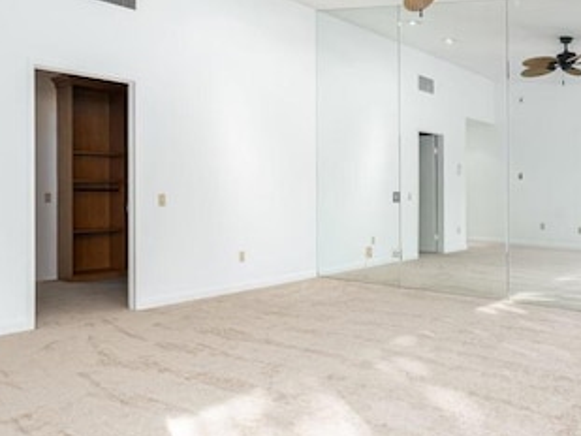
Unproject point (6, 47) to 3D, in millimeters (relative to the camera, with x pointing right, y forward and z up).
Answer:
(-2022, 4789, 1237)

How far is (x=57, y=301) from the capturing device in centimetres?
630

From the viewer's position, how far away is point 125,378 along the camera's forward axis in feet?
12.5

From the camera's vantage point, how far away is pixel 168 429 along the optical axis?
301 cm

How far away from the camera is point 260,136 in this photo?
6.76m

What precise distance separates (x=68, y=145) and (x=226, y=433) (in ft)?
18.9

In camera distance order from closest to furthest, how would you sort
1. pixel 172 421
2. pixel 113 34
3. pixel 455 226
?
pixel 172 421 → pixel 113 34 → pixel 455 226

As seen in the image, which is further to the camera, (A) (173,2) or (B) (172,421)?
(A) (173,2)

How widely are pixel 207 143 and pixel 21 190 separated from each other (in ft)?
5.95

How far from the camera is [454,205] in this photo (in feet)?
23.0

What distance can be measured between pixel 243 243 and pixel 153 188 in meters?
1.24

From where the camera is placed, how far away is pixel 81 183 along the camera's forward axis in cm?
816

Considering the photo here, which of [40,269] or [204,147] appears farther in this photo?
[40,269]

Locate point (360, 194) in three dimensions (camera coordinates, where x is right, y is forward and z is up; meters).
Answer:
(0.83, 7.43, 0.28)

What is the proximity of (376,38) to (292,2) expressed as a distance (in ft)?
3.41

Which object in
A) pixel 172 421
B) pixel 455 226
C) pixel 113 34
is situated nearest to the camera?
pixel 172 421

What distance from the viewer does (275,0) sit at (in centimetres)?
684

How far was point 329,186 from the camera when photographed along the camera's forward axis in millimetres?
7459

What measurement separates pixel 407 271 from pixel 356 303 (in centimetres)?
131

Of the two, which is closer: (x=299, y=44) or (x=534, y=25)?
(x=534, y=25)

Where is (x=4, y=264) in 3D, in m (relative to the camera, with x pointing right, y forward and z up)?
(-2.04, 4.89, -0.32)

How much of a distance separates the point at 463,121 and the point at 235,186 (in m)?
2.53

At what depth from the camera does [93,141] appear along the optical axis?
26.9 ft
